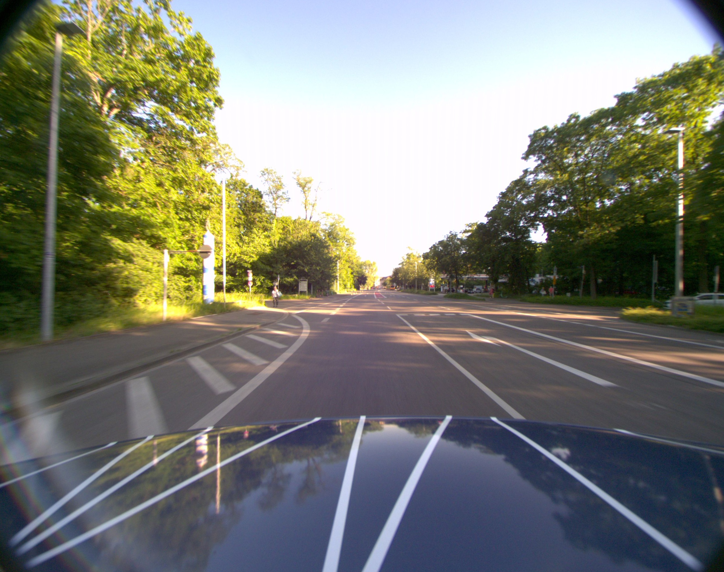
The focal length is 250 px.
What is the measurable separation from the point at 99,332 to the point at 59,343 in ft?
2.86

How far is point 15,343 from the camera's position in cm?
679

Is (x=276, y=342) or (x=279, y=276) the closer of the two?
(x=276, y=342)

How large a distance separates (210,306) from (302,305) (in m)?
9.06

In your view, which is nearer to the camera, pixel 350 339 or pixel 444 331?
pixel 350 339

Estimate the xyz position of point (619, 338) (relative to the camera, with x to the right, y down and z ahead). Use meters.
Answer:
(8.43, 1.61, 8.36)

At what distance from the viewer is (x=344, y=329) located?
9946 mm

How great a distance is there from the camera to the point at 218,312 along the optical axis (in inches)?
546

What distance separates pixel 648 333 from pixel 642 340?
2441mm

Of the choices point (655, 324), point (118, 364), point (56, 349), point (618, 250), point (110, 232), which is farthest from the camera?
point (618, 250)

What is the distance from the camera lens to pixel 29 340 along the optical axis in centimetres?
706

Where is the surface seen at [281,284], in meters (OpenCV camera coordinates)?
(-11.07, -0.60, 34.35)

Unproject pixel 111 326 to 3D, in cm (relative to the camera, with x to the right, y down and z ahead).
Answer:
(-874, 132, 881)

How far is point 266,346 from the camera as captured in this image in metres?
7.61

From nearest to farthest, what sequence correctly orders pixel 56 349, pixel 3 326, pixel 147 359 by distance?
pixel 147 359, pixel 56 349, pixel 3 326

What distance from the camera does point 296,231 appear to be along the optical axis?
34599 millimetres

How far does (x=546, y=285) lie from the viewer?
35.5 metres

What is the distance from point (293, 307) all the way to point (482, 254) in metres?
28.3

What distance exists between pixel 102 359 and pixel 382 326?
8342 millimetres

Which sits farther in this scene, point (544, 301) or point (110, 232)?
point (544, 301)

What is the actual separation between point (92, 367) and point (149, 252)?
10885 millimetres

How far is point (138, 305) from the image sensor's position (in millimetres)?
11780

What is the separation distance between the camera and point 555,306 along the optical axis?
78.2ft
